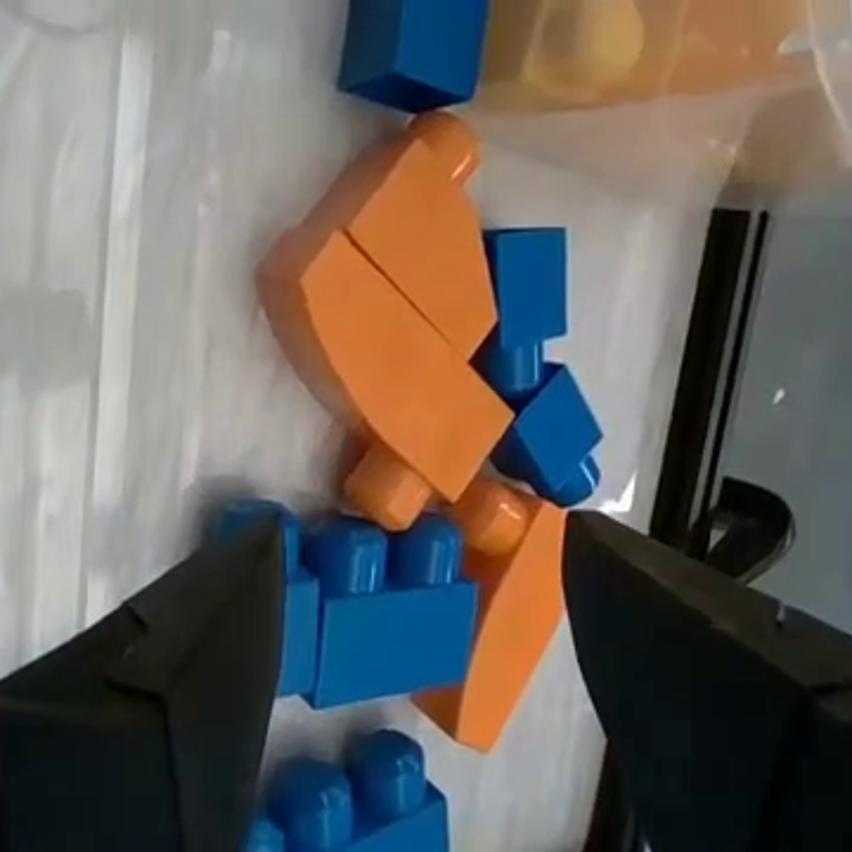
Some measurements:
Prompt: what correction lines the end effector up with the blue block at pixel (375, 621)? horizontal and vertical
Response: Translate 0.1 in left and 3.7 in down.

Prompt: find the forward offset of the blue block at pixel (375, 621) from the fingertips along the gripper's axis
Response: It's 4.7 in.

